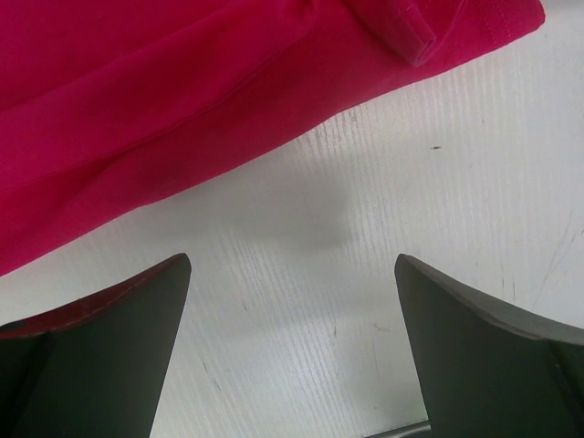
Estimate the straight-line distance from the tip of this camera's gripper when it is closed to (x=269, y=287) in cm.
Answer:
6.1

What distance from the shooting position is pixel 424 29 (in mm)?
136

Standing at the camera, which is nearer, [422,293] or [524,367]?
[524,367]

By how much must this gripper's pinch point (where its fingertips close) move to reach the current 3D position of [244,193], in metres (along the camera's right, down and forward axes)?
(-0.025, -0.033, 0.040)

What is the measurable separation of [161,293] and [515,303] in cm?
21.0

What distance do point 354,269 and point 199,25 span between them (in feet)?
0.485

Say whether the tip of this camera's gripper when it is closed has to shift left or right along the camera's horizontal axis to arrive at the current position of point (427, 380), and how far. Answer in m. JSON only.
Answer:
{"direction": "right", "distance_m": 0.045}

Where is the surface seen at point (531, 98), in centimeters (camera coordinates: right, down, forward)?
(12.6, -6.6, 18.6)

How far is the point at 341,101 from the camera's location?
0.173 meters

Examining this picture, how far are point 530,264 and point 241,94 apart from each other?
194mm

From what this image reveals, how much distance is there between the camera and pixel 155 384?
0.116m

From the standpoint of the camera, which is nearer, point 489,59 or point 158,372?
point 158,372

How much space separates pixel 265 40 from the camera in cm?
16.0

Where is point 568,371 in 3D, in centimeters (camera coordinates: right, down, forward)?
(4.4, 2.4, 5.6)

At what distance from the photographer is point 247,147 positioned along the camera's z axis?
17.6cm

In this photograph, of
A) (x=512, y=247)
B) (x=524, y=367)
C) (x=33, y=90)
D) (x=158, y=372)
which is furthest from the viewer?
(x=512, y=247)

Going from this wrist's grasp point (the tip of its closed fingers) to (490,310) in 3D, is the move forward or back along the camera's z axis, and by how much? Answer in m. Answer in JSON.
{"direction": "back", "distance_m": 0.062}

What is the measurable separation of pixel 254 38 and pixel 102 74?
0.240 ft

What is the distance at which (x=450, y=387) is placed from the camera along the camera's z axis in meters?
0.099

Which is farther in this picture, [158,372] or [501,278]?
[501,278]

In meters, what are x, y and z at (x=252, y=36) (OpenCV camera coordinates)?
(-0.018, -0.085, 0.160)

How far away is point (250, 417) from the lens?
0.758 feet

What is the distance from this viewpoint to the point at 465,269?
211mm

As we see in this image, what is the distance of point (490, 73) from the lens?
181mm

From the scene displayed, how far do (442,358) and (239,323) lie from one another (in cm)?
13.2

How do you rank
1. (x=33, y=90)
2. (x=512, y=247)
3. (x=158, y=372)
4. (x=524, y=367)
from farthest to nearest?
(x=512, y=247)
(x=33, y=90)
(x=158, y=372)
(x=524, y=367)

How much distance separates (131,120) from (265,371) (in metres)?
0.163
